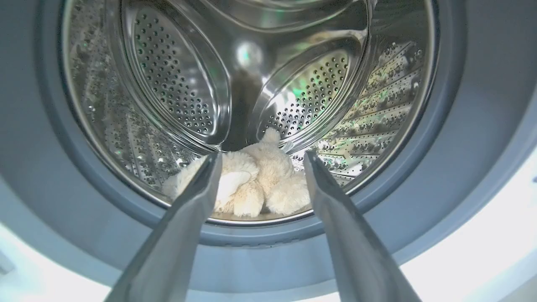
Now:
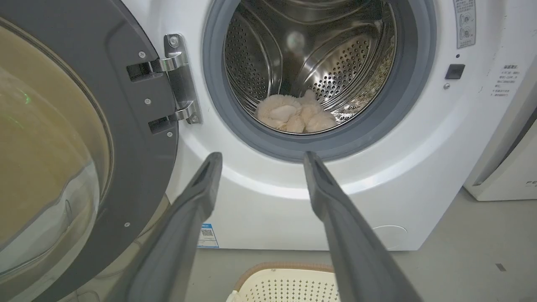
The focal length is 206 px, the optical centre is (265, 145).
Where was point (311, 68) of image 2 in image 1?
[273, 94]
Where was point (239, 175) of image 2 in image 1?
out of view
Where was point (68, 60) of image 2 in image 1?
out of view
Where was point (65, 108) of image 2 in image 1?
out of view
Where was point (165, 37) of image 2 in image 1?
out of view
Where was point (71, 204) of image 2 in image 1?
out of view
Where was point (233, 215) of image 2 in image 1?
out of view
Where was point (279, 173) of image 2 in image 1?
out of view
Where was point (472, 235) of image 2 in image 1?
out of view
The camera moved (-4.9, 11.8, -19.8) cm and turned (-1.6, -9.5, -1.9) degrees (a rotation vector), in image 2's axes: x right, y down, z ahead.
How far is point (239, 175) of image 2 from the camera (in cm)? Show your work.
In image 1: out of view, so can't triangulate
Depth ≈ 42.1 cm
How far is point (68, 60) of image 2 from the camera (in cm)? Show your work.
In image 1: out of view, so can't triangulate
Depth ≈ 20.0 cm
